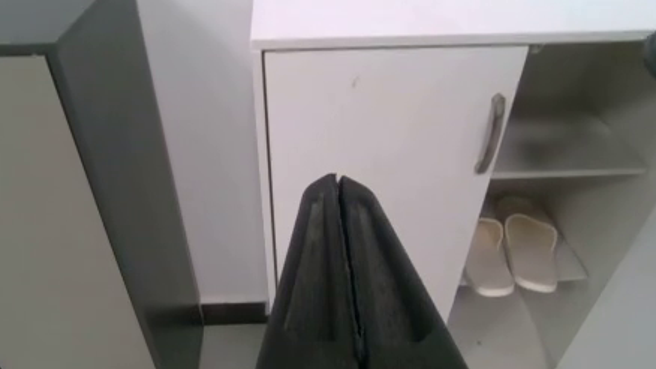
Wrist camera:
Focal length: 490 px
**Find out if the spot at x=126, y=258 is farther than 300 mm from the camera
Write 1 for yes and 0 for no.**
1

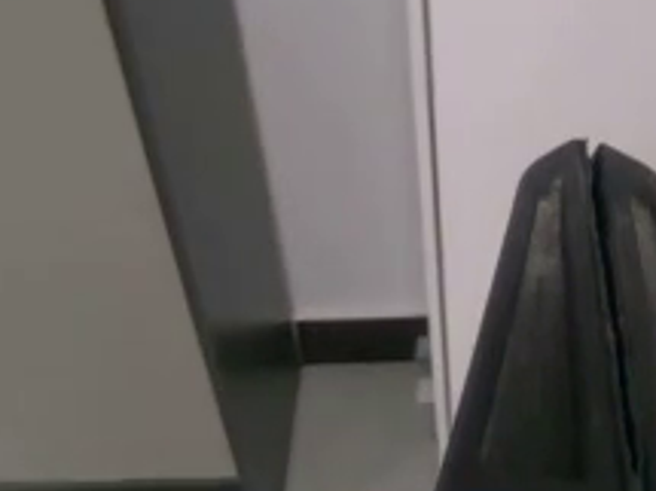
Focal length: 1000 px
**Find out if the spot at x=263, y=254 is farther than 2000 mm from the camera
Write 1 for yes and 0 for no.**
0

